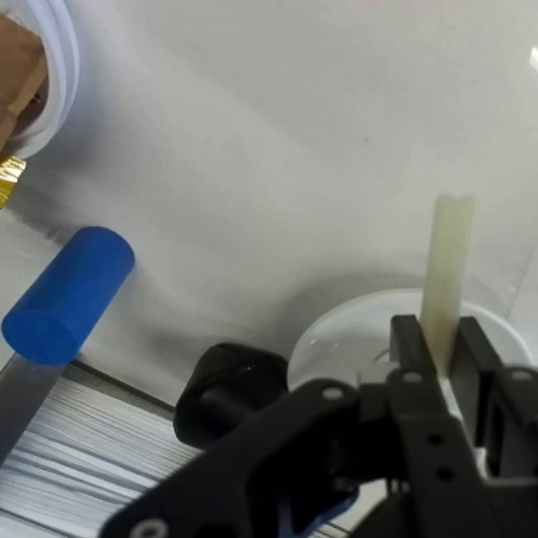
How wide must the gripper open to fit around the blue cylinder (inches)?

1.1

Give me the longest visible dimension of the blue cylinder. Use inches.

2.7

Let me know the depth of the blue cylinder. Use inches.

8.7

